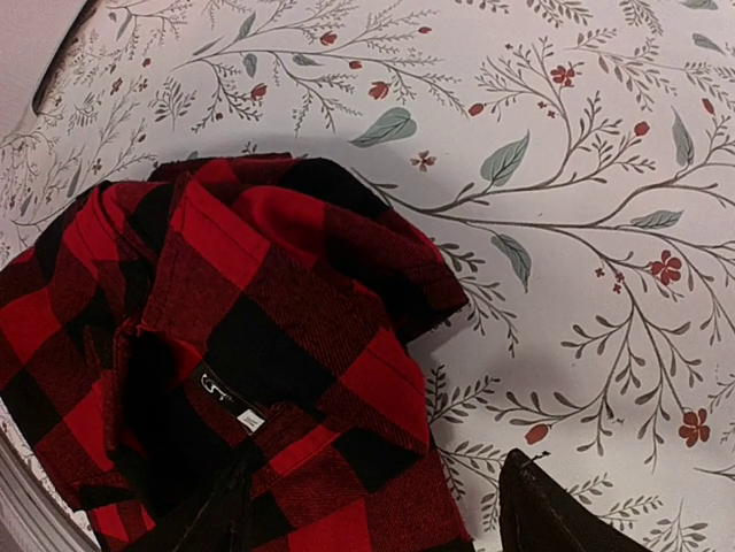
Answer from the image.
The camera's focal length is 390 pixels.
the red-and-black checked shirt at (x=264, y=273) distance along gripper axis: 1.5 in
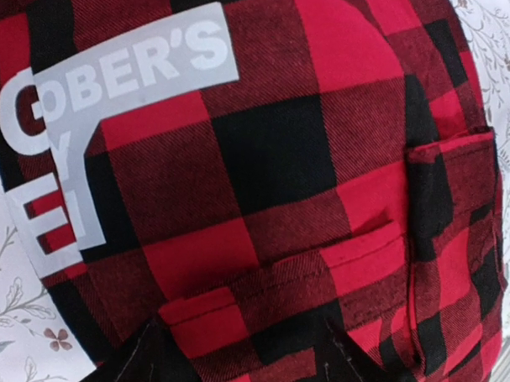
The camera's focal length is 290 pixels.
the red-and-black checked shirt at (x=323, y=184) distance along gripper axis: 1.2 in
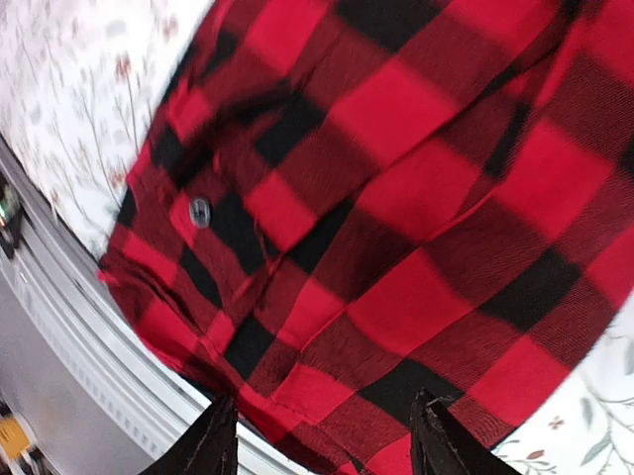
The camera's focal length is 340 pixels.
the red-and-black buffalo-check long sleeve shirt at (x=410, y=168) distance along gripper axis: 2.9 in
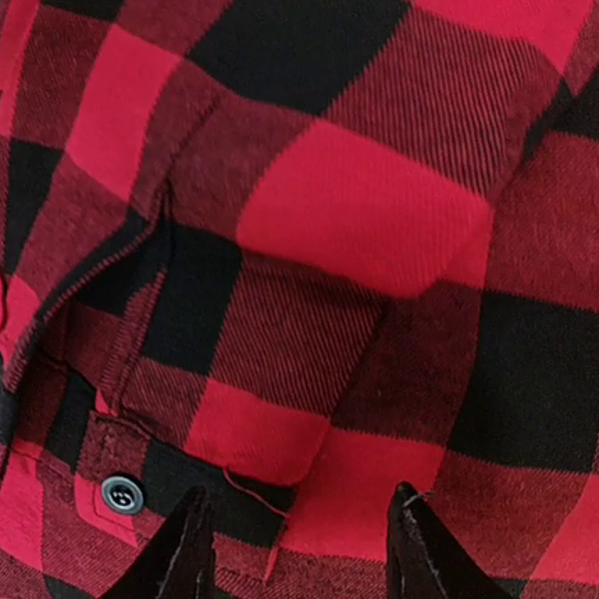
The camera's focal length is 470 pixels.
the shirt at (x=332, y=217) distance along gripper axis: 0.8 in
